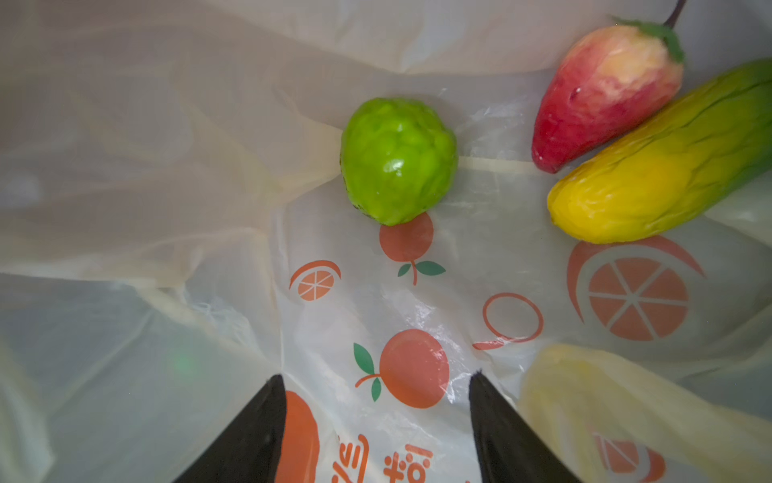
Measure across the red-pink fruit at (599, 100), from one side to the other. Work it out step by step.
Actual size ≈ 4.8 cm
Edge pixels: (566, 54), (623, 133)
Size in pixels = √((623 − 566)² + (133 − 54)²) = 97 px
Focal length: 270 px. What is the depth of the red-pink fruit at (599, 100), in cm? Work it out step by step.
Depth = focal length × actual size / size in pixels = 270 × 4.8 / 97 = 13.4 cm
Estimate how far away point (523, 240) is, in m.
0.183
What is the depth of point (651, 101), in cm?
13.0
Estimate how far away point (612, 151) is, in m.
0.140
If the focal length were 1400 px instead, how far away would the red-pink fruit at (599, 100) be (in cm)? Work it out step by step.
Depth = focal length × actual size / size in pixels = 1400 × 4.8 / 97 = 69.3 cm
